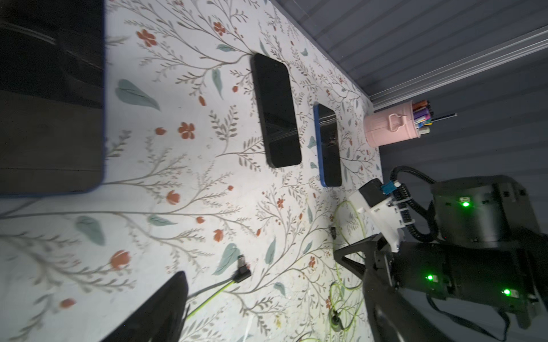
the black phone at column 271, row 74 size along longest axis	148 millimetres.
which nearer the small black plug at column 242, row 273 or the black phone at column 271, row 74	The small black plug.
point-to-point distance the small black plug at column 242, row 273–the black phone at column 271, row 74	243 millimetres.
